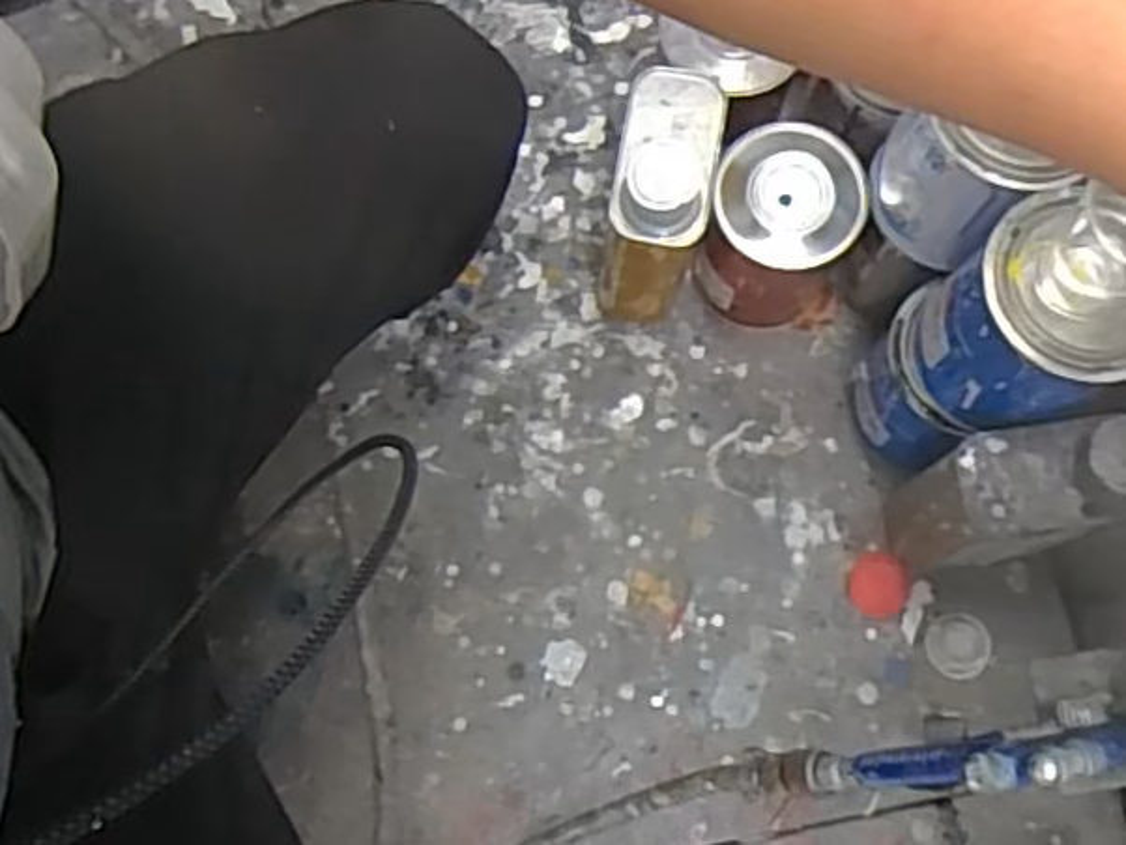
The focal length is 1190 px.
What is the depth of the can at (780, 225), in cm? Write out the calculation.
Opposite edges: (780, 121), (780, 326)
Actual span ≈ 14.4 cm
Span in the image = 326 − 121 = 205 px
Distance = focal length × actual span ÷ span in the image = 1190 × 14.4 ÷ 205 = 83.6 cm
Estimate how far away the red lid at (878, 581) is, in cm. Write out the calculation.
Opposite edges: (878, 551), (878, 620)
Actual span ≈ 4.9 cm
Span in the image = 620 − 551 = 69 px
Distance = focal length × actual span ÷ span in the image = 1190 × 4.9 ÷ 69 = 84.5 cm
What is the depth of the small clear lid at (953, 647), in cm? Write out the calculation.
Opposite edges: (923, 647), (993, 647)
Actual span ≈ 4.9 cm
Span in the image = 993 − 923 = 70 px
Distance = focal length × actual span ÷ span in the image = 1190 × 4.9 ÷ 70 = 83.3 cm
